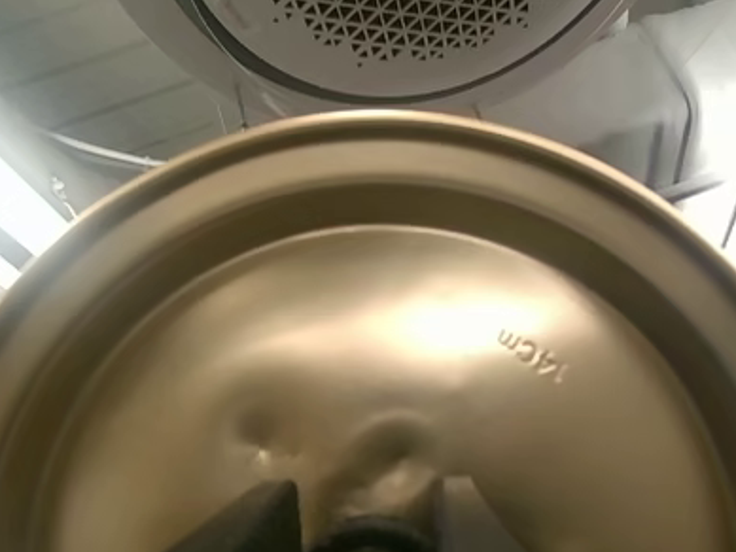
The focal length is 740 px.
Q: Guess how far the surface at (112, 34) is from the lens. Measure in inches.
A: Approx. 84.5 inches
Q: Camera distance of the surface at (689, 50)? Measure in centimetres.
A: Approx. 204.6 centimetres
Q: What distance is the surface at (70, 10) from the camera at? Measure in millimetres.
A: Approx. 2058 millimetres
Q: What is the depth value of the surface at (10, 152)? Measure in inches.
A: Approx. 75.7 inches
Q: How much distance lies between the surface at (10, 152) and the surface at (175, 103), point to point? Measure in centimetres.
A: Approx. 58.1 centimetres
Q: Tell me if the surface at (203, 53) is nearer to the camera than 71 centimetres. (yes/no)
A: No
